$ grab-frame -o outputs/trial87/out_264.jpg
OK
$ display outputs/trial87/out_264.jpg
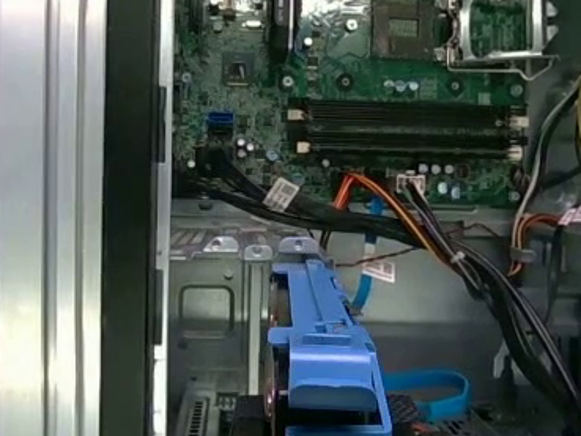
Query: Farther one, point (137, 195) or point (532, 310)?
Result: point (532, 310)
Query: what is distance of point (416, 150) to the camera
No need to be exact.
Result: 415 mm
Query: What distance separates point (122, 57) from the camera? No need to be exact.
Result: 251 mm
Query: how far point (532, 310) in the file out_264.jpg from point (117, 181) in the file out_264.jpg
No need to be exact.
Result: 241 mm
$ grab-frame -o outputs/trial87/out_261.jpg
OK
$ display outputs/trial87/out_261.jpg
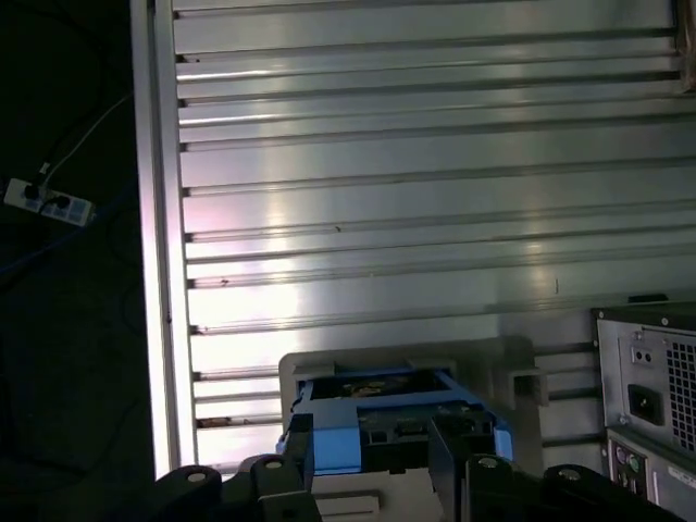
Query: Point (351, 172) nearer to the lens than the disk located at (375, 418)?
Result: no
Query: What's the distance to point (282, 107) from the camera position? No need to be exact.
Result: 378 mm
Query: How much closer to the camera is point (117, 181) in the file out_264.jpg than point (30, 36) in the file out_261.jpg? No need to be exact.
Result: 956 mm
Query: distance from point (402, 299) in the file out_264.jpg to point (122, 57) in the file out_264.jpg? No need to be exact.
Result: 277 mm
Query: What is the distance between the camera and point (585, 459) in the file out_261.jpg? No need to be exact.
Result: 370 mm
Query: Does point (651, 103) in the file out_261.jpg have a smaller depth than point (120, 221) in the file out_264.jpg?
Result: no
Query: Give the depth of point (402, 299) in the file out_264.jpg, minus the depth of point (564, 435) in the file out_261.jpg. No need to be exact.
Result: 78 mm
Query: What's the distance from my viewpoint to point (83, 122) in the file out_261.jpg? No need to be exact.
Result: 1197 mm
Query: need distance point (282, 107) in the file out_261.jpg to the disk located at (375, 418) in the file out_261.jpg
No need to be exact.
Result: 276 mm
